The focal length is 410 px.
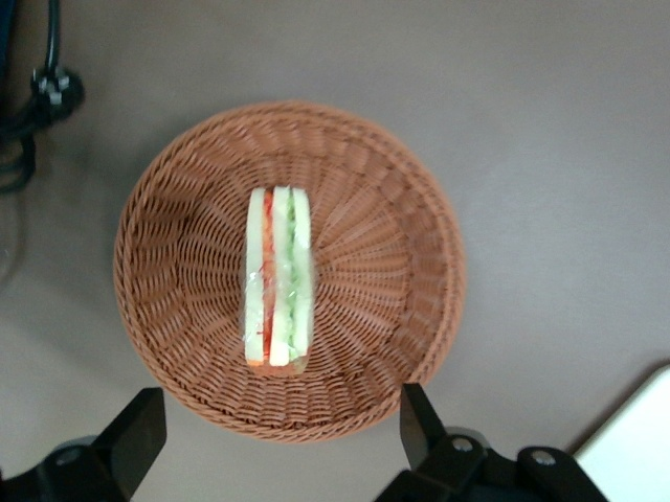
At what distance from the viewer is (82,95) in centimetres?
35.4

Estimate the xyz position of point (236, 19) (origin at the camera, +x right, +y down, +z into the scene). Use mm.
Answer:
(-87, -203, 345)

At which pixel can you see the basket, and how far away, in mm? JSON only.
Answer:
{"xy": [398, 313], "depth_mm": 383}

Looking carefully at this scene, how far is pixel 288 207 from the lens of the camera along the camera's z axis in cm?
32.6

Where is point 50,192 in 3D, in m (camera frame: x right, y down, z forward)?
(-0.270, -0.060, 0.379)

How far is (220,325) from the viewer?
0.384m

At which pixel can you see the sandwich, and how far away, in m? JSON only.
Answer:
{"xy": [277, 277], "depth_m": 0.296}

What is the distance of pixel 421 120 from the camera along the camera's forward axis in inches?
14.09

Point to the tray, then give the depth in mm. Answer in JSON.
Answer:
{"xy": [628, 439], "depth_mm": 413}

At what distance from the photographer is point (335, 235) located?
1.191 ft

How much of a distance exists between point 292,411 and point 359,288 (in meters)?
0.129

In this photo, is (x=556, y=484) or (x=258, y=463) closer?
(x=556, y=484)

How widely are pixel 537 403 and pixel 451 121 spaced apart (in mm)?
292

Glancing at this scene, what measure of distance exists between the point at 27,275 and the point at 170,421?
20.4cm

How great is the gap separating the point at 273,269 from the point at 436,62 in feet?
0.741

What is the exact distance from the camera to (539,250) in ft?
1.243

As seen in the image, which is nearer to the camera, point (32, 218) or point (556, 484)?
point (556, 484)

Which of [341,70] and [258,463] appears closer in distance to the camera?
[341,70]

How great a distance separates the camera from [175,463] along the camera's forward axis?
0.436 m

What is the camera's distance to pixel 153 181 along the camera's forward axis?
0.316 m
